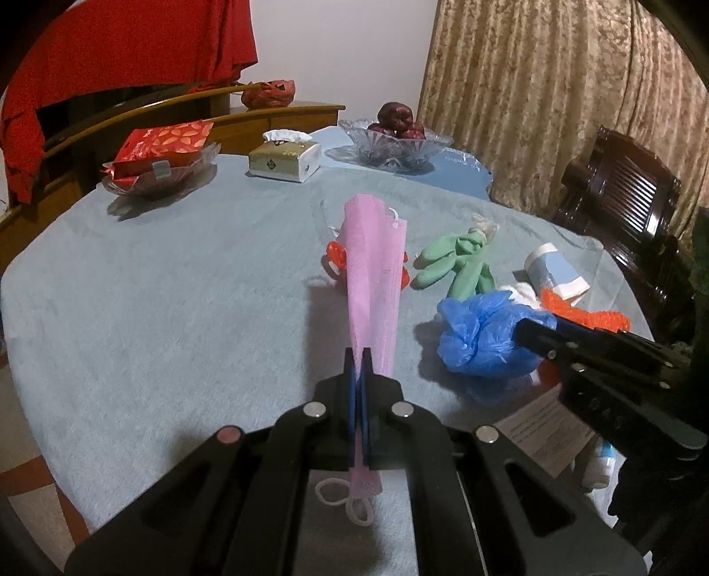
Tell me how far into the scene the red packet at x=162, y=162 sits, measured from the camera.
A: 12.2 inches
B: 6.6 inches
C: 22.5 inches
A
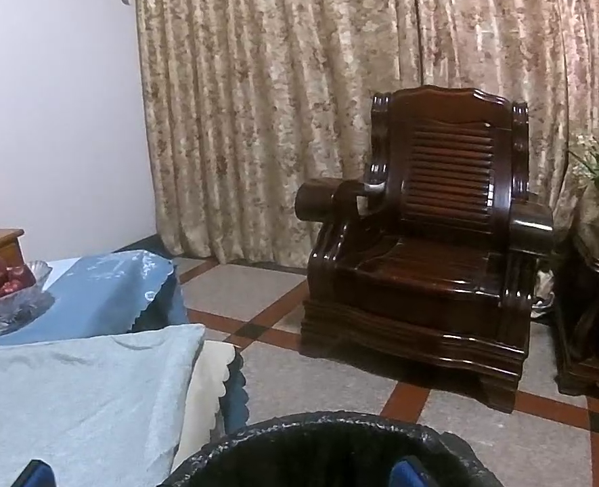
Tell me how far into the scene the spot at pixel x=437, y=183 sits, measured from the camera.
A: 34.3 inches
B: 68.4 inches
C: 136.2 inches
D: 271.3 inches
B
